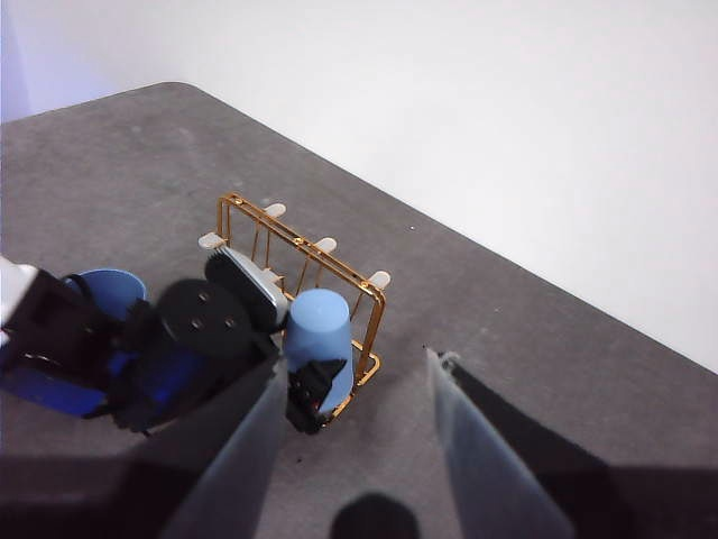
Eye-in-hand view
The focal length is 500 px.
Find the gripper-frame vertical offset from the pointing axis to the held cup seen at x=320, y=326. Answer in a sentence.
The TCP, moving up or down in the gripper's own frame to center on the held cup seen at x=320, y=326, needs to go 93 mm down.
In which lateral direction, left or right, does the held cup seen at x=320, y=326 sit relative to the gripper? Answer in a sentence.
Aligning the TCP with the held cup seen at x=320, y=326 requires a shift to the left.
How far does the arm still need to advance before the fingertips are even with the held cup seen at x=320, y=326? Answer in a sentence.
Only counting the approach direction, the held cup seen at x=320, y=326 is forward of the fingertip plane by 198 mm.
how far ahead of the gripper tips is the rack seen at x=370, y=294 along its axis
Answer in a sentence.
For the fingertips to be even with the rack seen at x=370, y=294, the arm must advance 348 mm.
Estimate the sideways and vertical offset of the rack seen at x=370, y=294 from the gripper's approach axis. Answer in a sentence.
Aligning the claw with the rack seen at x=370, y=294 in the tool frame takes 4 mm right and 136 mm down.
